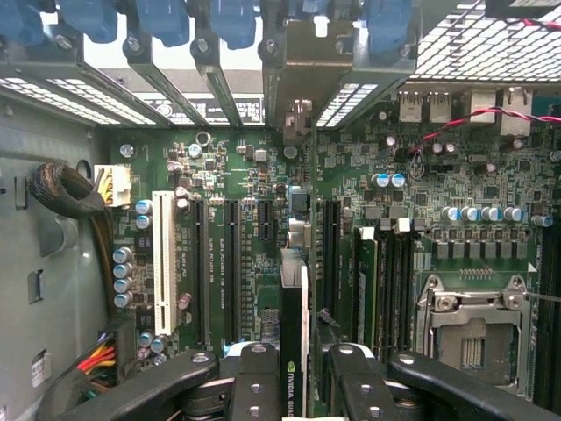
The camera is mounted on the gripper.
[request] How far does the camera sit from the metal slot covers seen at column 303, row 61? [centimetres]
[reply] It's 10.1 centimetres away.
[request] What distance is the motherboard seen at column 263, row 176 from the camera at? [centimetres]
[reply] About 21.4 centimetres.
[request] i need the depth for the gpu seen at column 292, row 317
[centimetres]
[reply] Maybe 13.5 centimetres.
